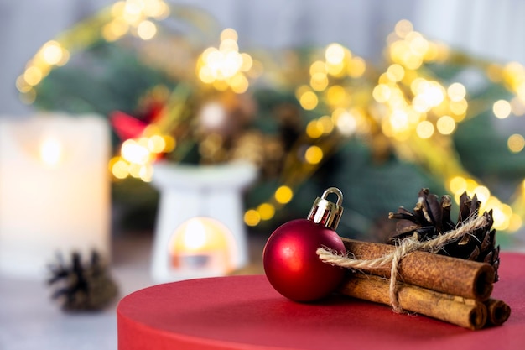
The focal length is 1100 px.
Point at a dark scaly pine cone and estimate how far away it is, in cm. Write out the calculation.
Location: (442, 223)
Edge pixels: (399, 207), (499, 247)
Size in the image = √((499 − 399)² + (247 − 207)²) = 108 px
True size ≈ 4.9 cm
Depth = focal length × true size / size in the image = 1100 × 4.9 / 108 = 49.9 cm
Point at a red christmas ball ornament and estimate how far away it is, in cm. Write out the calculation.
Location: (302, 253)
Edge pixels: (287, 297), (333, 187)
Size in the image = √((333 − 287)² + (297 − 187)²) = 119 px
True size ≈ 5.4 cm
Depth = focal length × true size / size in the image = 1100 × 5.4 / 119 = 49.9 cm
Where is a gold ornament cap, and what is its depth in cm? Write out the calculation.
Location: (327, 209)
Edge pixels: (320, 223), (336, 187)
Size in the image = √((336 − 320)² + (223 − 187)²) = 39 px
True size ≈ 1.8 cm
Depth = focal length × true size / size in the image = 1100 × 1.8 / 39 = 50.8 cm
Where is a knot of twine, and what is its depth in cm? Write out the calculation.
Location: (400, 254)
Edge pixels: (321, 259), (486, 222)
Size in the image = √((486 − 321)² + (259 − 222)²) = 169 px
True size ≈ 7.5 cm
Depth = focal length × true size / size in the image = 1100 × 7.5 / 169 = 48.8 cm
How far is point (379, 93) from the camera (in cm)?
102.3
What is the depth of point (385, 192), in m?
0.984
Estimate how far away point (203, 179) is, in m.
0.898
